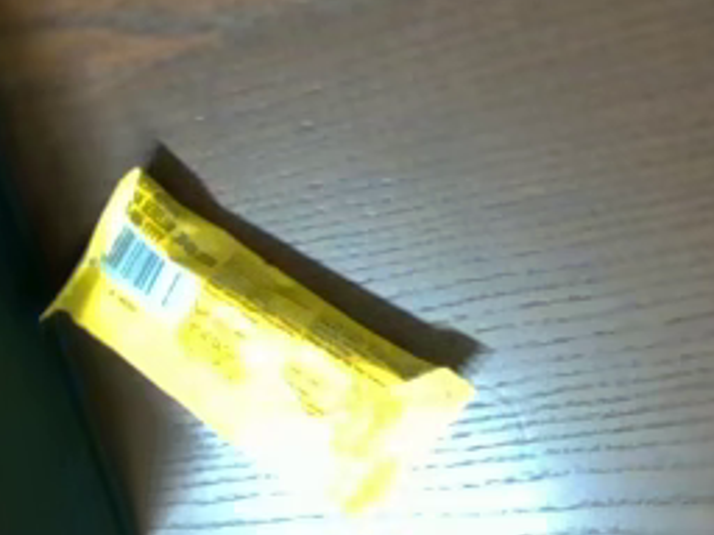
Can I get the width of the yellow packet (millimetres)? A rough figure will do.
51 mm
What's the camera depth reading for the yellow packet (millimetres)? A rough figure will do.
258 mm
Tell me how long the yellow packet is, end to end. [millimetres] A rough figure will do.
114 mm
